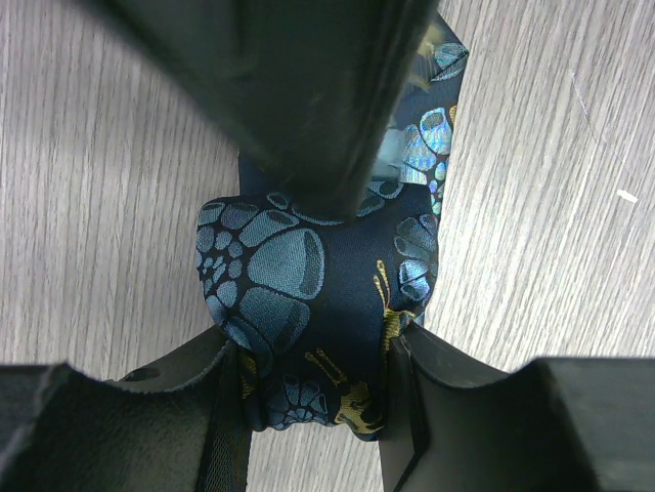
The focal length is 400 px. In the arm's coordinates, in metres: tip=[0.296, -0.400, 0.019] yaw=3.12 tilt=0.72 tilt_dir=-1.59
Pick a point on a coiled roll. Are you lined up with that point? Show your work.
Coiled roll: at (307, 296)
Spot straight below the gripper: (319, 297)
Gap right in the picture ≈ -0.002 m
Gap up in the picture ≈ 0.017 m
Picture right, in the arm's axes = (cos(yaw), sin(yaw)) = (cos(3.12), sin(3.12)) = (-1.000, 0.022)
Picture up, in the arm's axes = (-sin(yaw), cos(yaw)) = (-0.022, -1.000)
Move = gap right * picture right + gap up * picture up = -0.002 * (-1.000, 0.022) + 0.017 * (-0.022, -1.000) = (0.002, -0.017) m
New position = tip + move = (0.296, -0.400) + (0.002, -0.017) = (0.298, -0.417) m
Length of the move = sqrt(0.002^2 + (-0.017)^2) = 0.017 m
Lined up (within 0.02 m)? 0.017 < 0.02, so yes
